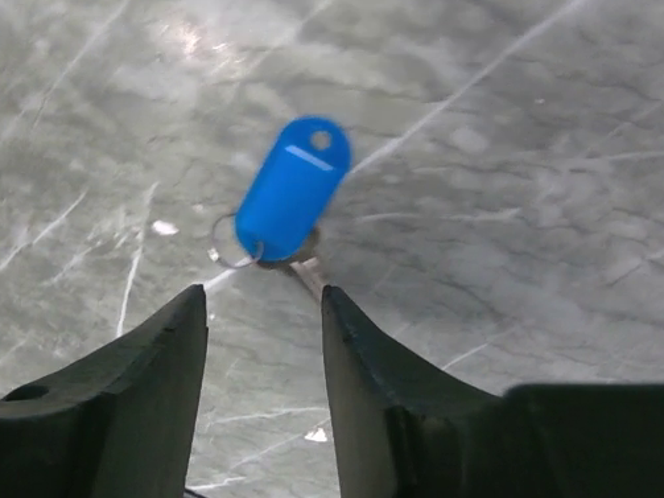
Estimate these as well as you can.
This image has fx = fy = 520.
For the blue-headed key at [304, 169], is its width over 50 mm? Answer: no
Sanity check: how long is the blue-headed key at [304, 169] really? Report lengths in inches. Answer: 1.9 in
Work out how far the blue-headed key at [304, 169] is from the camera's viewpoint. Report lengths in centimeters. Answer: 14.9 cm
